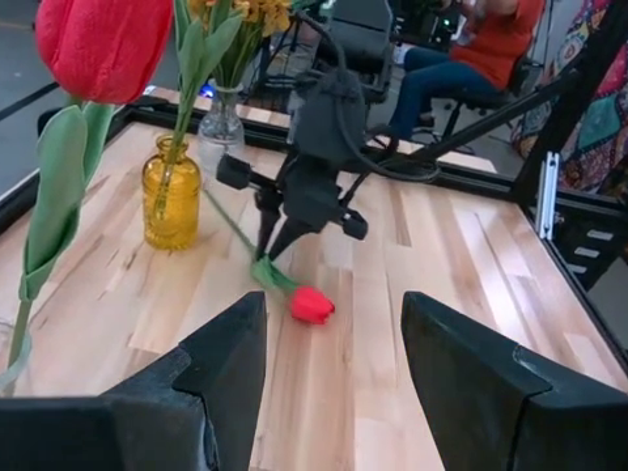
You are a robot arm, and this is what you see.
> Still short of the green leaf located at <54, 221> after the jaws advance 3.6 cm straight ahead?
yes
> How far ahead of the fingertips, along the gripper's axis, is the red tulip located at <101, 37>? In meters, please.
0.020 m along the approach axis.
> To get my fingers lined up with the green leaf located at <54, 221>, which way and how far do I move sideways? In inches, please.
Around 3.9 in to the left.
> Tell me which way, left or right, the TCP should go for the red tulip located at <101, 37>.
That's left.
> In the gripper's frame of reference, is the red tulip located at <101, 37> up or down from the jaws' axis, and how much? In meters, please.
It's 0.067 m up in the gripper's frame.
